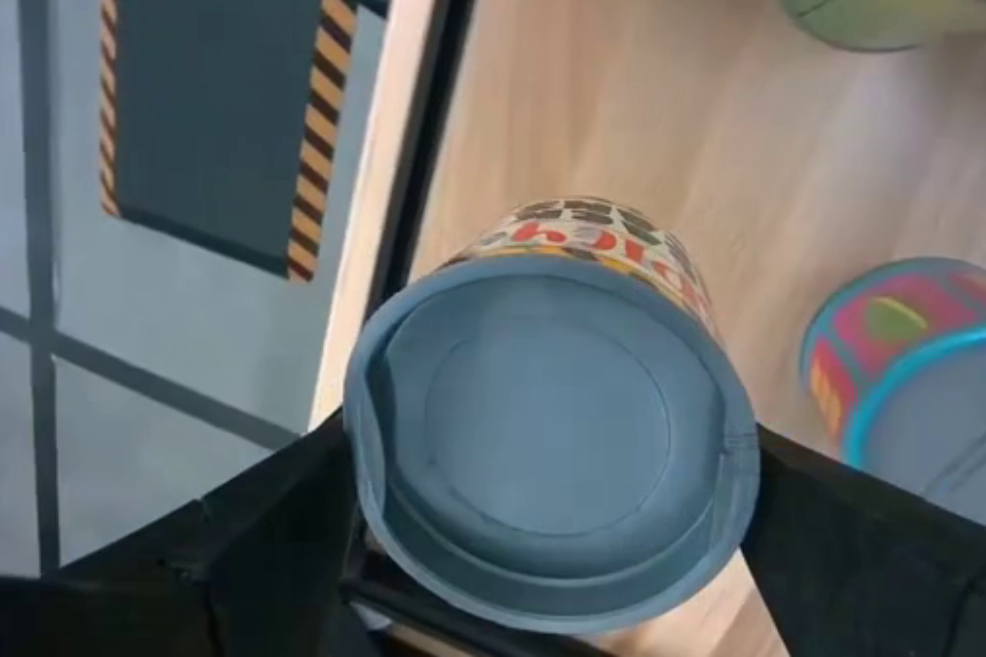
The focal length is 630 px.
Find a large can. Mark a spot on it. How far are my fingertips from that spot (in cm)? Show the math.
Where the fingertips would meet: at (543, 448), depth ≈ 11.0 cm
Large can: at (550, 425), depth ≈ 10.0 cm
Ahead = object depth − fingertip depth = 10.0 − 11.0 = -1.0 cm
Right of the fingertips ≈ 0.0 cm
Down from the fingertips ≈ -0.5 cm
Distance = √(ahead² + right² + down²) = √((-1.0)² + 0.0² + (-0.5)²) = 1.1 cm
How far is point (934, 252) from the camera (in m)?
0.18
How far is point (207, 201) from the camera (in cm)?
125.9
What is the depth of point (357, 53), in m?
1.06
